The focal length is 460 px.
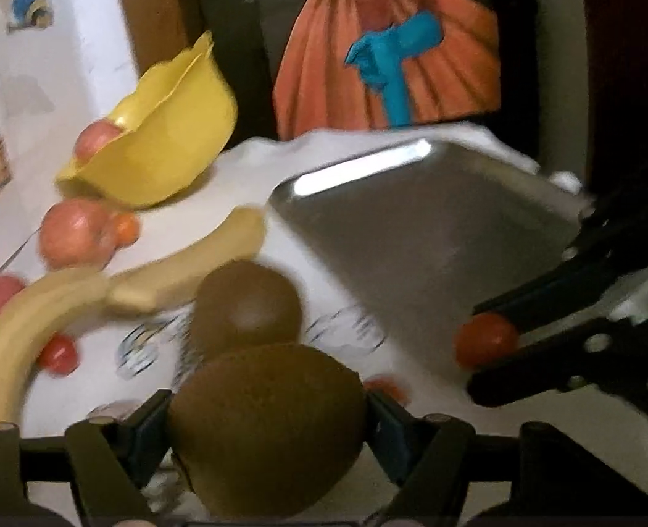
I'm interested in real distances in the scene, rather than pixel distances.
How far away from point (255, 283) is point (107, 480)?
5.81 inches

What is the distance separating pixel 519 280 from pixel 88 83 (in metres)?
0.582

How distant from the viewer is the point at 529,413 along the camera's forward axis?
0.589 ft

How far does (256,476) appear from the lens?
0.374 ft

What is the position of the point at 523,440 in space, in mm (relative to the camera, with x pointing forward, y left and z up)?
(94, -48, -40)

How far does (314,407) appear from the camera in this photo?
0.125m

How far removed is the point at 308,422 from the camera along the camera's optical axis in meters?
0.122

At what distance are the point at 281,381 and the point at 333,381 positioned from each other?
0.017 metres

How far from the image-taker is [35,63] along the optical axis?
0.392 m

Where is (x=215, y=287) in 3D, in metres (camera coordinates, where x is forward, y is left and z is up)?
(0.212, 0.051, -0.011)

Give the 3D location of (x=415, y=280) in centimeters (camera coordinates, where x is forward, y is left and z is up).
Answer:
(28.2, -5.7, -1.0)

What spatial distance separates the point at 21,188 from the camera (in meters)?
0.350

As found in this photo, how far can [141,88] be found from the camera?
51.8 centimetres

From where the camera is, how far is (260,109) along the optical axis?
851 mm

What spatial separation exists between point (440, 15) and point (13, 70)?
2.875 ft

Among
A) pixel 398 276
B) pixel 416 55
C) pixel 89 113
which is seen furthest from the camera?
pixel 416 55

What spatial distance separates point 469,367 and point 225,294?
0.114m

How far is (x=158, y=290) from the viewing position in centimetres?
25.7

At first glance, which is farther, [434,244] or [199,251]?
[434,244]

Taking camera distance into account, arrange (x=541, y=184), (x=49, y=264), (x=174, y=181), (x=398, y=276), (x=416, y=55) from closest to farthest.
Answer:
(x=398, y=276) < (x=49, y=264) < (x=541, y=184) < (x=174, y=181) < (x=416, y=55)

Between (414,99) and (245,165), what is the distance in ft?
1.893

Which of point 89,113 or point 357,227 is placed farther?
point 89,113

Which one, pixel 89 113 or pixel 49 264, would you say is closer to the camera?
pixel 49 264
